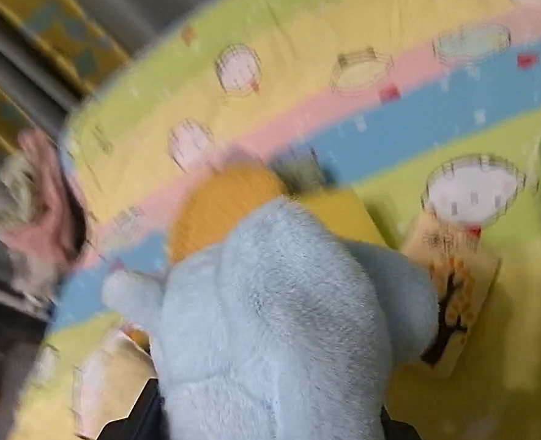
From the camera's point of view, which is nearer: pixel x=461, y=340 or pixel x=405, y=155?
pixel x=461, y=340
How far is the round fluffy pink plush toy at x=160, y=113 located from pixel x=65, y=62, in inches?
I'd need a view that shows the round fluffy pink plush toy, and this one doesn't.
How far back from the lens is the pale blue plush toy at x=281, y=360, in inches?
roughly 3.1 inches
